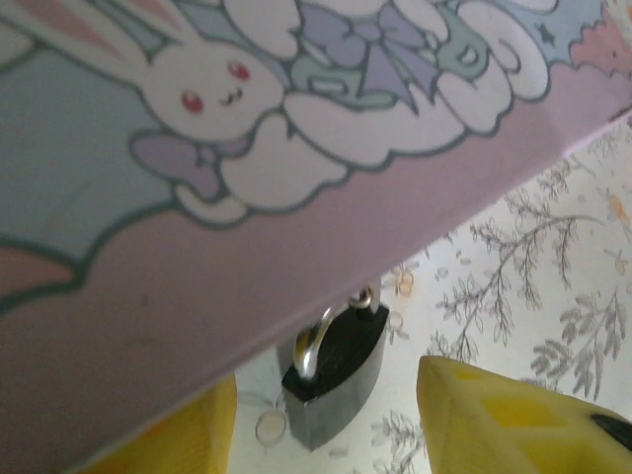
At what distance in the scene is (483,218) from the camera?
16.6 cm

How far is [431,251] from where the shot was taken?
14.6 cm

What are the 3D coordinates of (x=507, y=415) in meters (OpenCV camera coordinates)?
(0.036, 0.034, 0.073)

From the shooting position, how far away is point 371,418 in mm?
114

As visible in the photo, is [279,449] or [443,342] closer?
[279,449]

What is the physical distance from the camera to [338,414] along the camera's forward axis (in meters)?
0.10

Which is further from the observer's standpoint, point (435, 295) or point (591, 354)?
point (591, 354)

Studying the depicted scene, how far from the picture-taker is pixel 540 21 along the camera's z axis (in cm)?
7.4

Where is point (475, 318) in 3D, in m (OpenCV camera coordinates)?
(0.060, 0.031, 0.146)

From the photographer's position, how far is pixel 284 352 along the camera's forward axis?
0.11m

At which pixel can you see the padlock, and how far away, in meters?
[334, 369], 0.093 meters

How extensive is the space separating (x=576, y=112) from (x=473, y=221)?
0.09m

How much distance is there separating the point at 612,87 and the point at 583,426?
6.6 centimetres

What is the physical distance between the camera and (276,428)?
0.10 meters

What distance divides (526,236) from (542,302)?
31 mm

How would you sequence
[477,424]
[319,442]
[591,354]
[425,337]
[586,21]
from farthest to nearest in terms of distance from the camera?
1. [591,354]
2. [425,337]
3. [319,442]
4. [586,21]
5. [477,424]

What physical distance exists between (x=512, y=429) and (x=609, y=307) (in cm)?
17.4

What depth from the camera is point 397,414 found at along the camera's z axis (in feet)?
0.39
